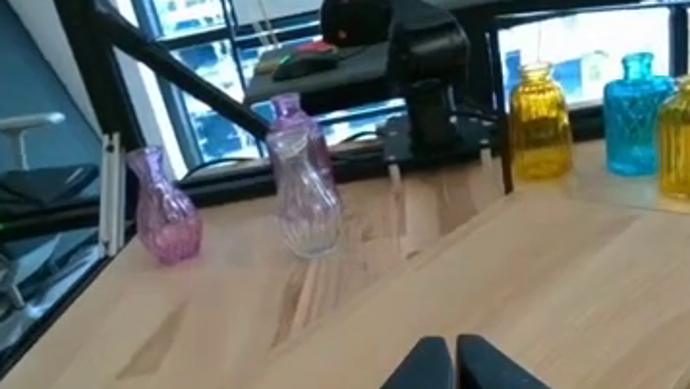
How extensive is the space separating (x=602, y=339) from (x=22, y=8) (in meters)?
3.620

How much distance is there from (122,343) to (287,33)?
10.553ft

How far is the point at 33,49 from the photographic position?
11.250ft

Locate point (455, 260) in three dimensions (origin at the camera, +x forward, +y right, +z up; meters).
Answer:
(0.413, 0.074, -0.044)

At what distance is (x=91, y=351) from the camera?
0.503m

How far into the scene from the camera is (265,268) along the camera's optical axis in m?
0.581

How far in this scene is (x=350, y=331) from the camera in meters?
0.359

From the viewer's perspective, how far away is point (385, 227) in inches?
24.05

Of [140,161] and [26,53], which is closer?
[140,161]

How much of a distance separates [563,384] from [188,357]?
284 mm

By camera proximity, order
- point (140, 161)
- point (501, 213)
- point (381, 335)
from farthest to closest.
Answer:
point (140, 161)
point (501, 213)
point (381, 335)

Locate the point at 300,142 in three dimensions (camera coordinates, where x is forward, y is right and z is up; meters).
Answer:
(0.555, -0.037, 0.044)

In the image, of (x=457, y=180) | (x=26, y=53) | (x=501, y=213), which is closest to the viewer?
(x=501, y=213)

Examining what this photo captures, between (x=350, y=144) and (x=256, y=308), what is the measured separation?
462mm

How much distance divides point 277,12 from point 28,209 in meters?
2.856

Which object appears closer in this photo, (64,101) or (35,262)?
(35,262)

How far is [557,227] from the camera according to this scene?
427 mm

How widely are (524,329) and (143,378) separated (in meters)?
0.272

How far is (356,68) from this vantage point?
3.767 ft

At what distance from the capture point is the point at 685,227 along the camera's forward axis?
389 millimetres

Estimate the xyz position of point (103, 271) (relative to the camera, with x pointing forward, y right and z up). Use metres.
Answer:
(0.658, -0.245, -0.080)

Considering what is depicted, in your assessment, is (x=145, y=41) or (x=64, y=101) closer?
(x=145, y=41)

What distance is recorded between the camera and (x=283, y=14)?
353.4 centimetres
